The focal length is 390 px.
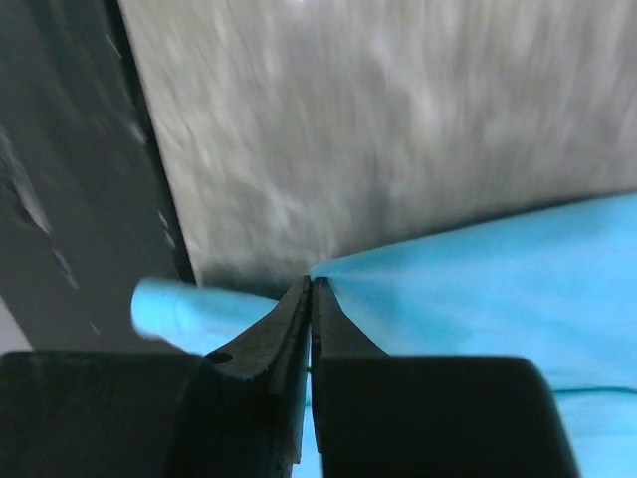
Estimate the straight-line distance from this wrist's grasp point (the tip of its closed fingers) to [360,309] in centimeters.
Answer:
2.9

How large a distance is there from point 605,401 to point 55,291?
0.29 meters

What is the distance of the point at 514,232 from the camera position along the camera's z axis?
14.9cm

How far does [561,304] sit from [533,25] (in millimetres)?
104

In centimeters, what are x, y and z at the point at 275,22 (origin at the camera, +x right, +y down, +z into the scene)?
(-1.8, -7.5, 13.6)

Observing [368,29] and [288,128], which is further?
[288,128]

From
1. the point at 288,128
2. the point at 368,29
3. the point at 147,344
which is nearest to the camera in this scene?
the point at 368,29

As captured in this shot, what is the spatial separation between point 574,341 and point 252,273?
0.15 meters

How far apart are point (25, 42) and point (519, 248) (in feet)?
0.67

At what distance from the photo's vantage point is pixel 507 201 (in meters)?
0.15

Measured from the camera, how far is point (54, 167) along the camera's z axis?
176mm

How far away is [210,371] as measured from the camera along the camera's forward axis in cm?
4.0

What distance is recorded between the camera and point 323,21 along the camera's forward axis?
0.438 feet

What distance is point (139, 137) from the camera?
165 millimetres

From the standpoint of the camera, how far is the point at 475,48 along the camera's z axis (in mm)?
130

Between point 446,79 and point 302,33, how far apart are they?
0.05 metres

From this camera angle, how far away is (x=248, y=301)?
0.17m

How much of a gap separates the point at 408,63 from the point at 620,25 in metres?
0.07

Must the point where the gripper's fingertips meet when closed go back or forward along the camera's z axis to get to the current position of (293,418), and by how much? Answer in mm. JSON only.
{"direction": "back", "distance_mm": 58}

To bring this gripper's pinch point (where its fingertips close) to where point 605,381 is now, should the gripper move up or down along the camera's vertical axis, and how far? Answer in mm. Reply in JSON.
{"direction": "down", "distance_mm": 46}

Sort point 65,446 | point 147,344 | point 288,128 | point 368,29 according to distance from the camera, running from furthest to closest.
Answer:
point 147,344, point 288,128, point 368,29, point 65,446

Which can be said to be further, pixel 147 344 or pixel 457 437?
pixel 147 344

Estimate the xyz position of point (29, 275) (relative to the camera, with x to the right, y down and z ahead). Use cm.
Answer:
(-16.3, 2.1, 21.3)

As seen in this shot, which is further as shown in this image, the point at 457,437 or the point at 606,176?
the point at 606,176

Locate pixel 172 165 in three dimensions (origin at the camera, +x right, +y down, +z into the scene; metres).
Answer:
(-0.067, -0.031, 0.171)

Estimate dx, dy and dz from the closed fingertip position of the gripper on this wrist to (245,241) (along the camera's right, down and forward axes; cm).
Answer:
(-3.3, -1.6, 3.5)

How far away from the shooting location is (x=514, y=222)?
150mm
